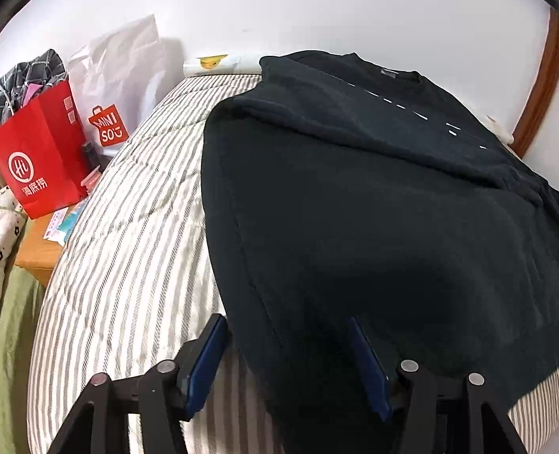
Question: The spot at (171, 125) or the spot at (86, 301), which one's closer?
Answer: The spot at (86, 301).

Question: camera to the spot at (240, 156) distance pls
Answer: Approximately 19.3cm.

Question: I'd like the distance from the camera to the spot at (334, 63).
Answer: Approximately 38.9cm.

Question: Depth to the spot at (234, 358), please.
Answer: Approximately 10.7cm.

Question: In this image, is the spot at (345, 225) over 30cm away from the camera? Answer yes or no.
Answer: No.

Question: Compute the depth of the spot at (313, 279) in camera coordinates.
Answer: Approximately 12.9cm.

